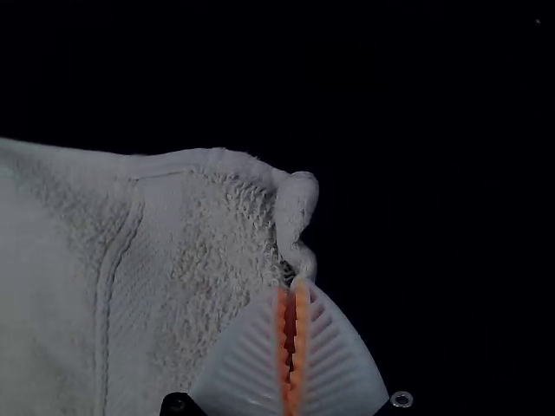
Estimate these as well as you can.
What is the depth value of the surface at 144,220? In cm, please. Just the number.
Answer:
16.2
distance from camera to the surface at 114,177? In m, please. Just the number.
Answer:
0.169
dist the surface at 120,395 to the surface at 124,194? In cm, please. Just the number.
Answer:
7.3
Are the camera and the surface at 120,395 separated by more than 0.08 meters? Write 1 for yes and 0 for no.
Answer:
1
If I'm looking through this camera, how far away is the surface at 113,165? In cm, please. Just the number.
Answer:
17.0
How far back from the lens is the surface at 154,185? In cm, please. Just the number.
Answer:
16.4
